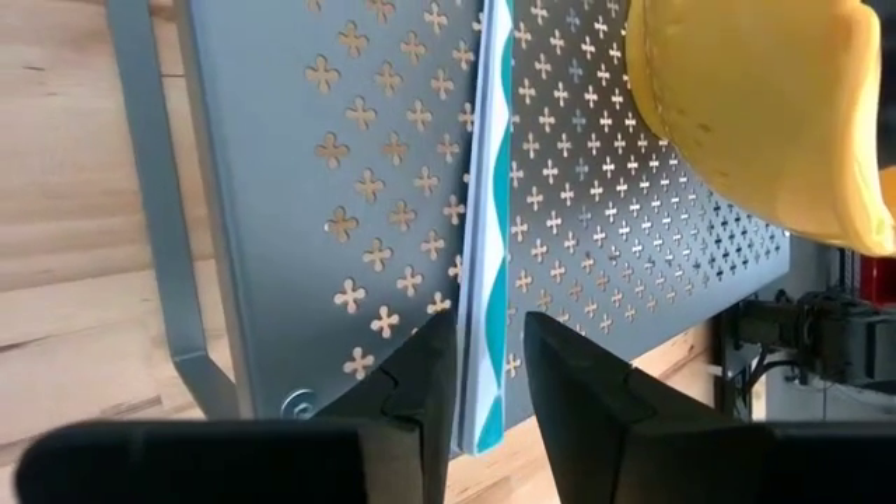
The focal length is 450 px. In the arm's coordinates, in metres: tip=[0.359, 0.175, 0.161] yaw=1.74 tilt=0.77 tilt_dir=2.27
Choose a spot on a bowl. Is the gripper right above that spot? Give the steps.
Bowl: pixel (756, 112)
Spot straight below the gripper: (484, 333)
Error right in the picture: about 0.037 m
Error up in the picture: about 0.050 m
Picture right, in the arm's axes = (cos(yaw), sin(yaw)) = (cos(1.74), sin(1.74)) = (-0.168, 0.986)
Picture up, in the arm's axes = (-sin(yaw), cos(yaw)) = (-0.986, -0.168)
Move = error right * picture right + error up * picture up = 0.037 * (-0.168, 0.986) + 0.050 * (-0.986, -0.168) = (-0.056, 0.028) m
New position = tip + move = (0.359, 0.175) + (-0.056, 0.028) = (0.303, 0.203) m
Length of the move = sqrt((-0.056)^2 + 0.028^2) = 0.063 m
Lined up (within 0.02 m)? 0.063 >= 0.02, so no
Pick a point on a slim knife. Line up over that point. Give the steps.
Slim knife: pixel (483, 210)
Spot straight below the gripper: (484, 333)
Error right in the picture: about 0.001 m
Error up in the picture: about 0.030 m
Picture right, in the arm's axes = (cos(yaw), sin(yaw)) = (cos(1.74), sin(1.74)) = (-0.168, 0.986)
Picture up, in the arm's axes = (-sin(yaw), cos(yaw)) = (-0.986, -0.168)
Move = error right * picture right + error up * picture up = 0.001 * (-0.168, 0.986) + 0.030 * (-0.986, -0.168) = (-0.030, -0.004) m
New position = tip + move = (0.359, 0.175) + (-0.030, -0.004) = (0.329, 0.171) m
Length of the move = sqrt((-0.030)^2 + (-0.004)^2) = 0.030 m
Already lined up (within 0.02 m)? 0.030 >= 0.02, so no
